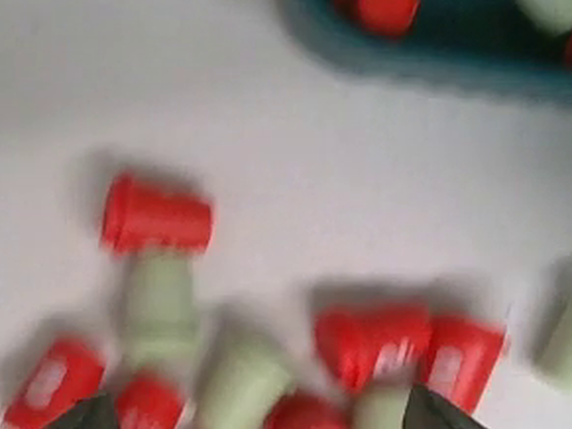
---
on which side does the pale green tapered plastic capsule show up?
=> Left.
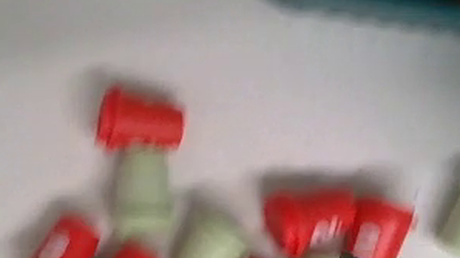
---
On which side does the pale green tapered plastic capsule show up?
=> Left.
